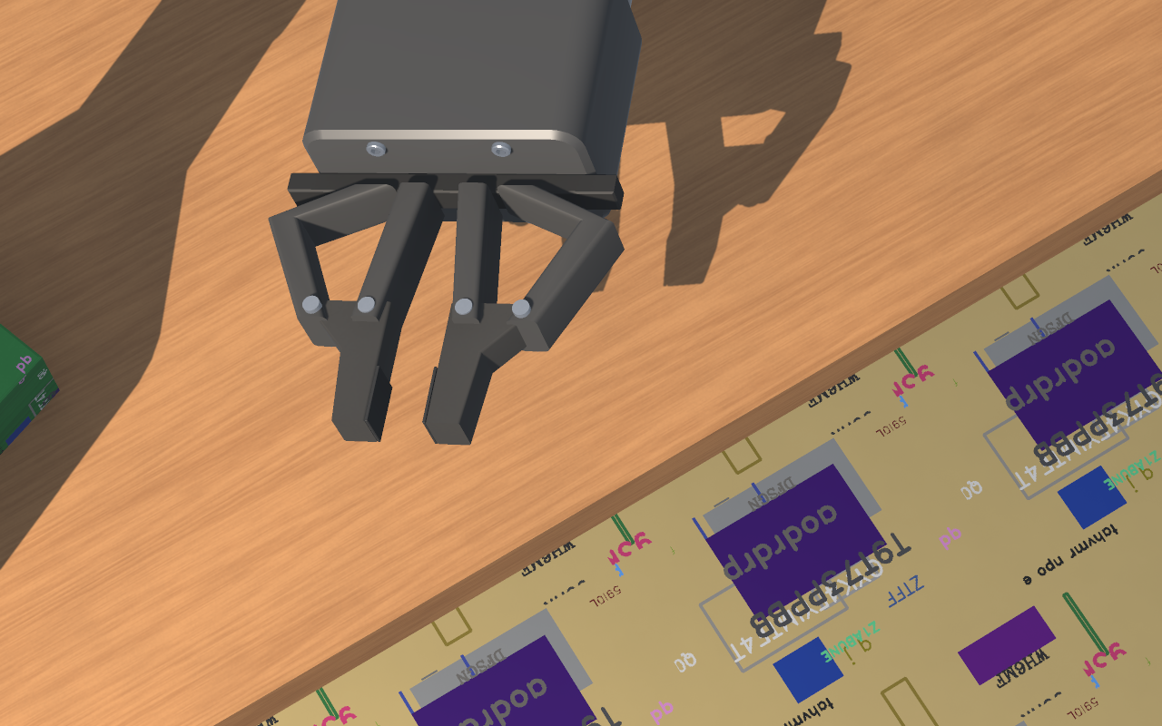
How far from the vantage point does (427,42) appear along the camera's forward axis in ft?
2.408

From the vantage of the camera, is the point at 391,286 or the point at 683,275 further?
the point at 683,275

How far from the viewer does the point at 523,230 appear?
827 mm

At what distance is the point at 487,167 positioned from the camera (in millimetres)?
727

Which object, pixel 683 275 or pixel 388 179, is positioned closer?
pixel 388 179

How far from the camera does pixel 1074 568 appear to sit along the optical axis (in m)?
1.774

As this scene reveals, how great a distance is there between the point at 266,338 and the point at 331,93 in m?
0.108

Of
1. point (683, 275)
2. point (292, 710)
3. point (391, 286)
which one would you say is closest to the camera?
point (391, 286)

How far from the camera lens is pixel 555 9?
729 millimetres

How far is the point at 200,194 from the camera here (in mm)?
831

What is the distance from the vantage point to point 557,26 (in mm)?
726

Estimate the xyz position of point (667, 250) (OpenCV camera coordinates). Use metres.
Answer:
(0.025, -0.033, 0.826)

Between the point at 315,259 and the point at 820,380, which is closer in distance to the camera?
the point at 315,259

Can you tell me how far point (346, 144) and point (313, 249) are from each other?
30mm

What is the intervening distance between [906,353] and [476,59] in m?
1.121

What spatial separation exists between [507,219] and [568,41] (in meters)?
0.054

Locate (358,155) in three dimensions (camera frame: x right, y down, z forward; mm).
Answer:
(-58, -54, 733)

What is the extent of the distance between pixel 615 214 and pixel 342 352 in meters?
0.144

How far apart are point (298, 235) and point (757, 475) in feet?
3.558

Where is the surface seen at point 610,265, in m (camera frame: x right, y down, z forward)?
(0.008, -0.025, 0.718)

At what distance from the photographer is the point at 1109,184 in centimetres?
83.3

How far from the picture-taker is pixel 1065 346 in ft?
5.981

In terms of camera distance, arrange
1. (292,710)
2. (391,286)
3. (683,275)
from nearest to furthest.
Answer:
1. (391,286)
2. (683,275)
3. (292,710)
